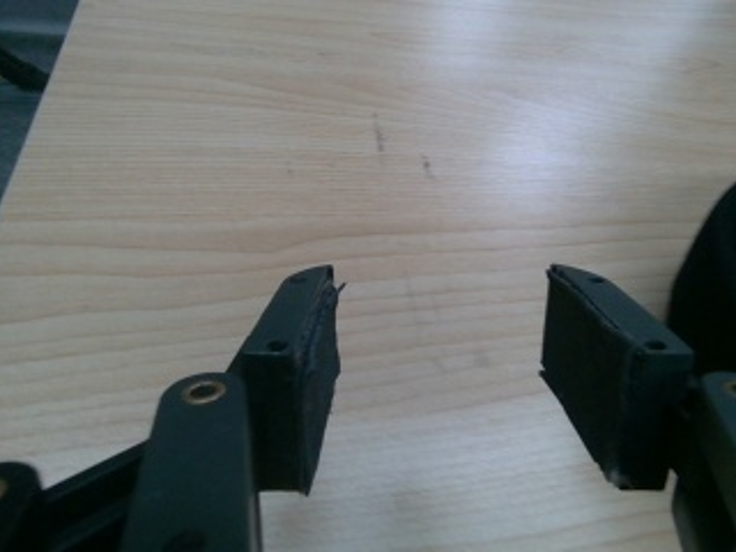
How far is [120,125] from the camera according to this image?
0.23m

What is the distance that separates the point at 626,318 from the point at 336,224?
14.2 centimetres

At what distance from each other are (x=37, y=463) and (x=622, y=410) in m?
0.15

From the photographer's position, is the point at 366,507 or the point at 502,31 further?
the point at 502,31

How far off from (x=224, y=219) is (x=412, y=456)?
0.378 ft

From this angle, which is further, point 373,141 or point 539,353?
point 373,141

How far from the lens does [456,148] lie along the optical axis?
24.7cm

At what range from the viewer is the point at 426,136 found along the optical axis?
0.817ft

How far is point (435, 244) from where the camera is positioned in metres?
0.21

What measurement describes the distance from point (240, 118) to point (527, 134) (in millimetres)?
147

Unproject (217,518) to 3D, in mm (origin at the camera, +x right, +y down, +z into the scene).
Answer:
(-15, 24, 49)

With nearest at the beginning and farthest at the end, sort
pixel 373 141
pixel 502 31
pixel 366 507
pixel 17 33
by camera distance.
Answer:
pixel 366 507 → pixel 373 141 → pixel 502 31 → pixel 17 33

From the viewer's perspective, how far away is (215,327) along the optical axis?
171mm

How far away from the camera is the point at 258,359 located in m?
0.07

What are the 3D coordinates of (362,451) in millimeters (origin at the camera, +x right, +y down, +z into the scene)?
(-2, 53, 151)

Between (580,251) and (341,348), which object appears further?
(580,251)

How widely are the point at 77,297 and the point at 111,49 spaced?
0.15 metres

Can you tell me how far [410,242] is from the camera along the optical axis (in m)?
0.20

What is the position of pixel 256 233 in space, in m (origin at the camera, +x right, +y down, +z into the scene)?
(-0.043, -0.017, 0.198)

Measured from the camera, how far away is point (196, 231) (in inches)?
7.66

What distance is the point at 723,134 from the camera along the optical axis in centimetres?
29.0

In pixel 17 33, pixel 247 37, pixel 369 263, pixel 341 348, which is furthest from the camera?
pixel 17 33

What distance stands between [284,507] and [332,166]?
14.3cm
